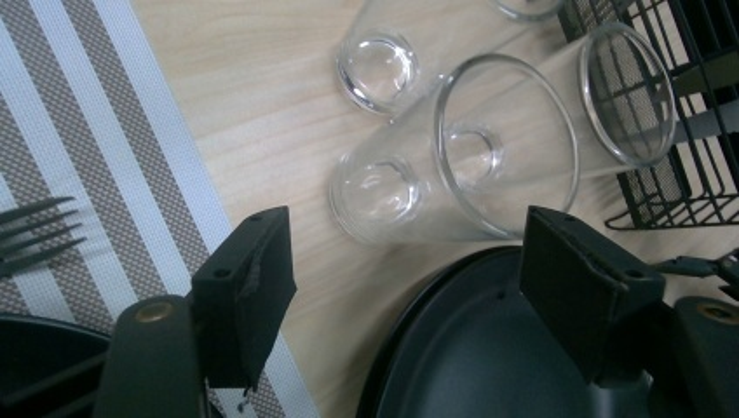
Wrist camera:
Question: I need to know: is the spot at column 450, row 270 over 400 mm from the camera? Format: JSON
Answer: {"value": false}

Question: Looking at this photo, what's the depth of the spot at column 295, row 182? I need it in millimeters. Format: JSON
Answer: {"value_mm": 203}

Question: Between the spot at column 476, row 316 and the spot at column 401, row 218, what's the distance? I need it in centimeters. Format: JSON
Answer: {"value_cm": 10.5}

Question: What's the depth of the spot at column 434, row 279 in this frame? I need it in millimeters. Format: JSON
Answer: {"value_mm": 201}

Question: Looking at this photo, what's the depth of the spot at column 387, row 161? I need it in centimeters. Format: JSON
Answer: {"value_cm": 14.2}

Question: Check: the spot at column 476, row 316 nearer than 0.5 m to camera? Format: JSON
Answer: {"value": true}

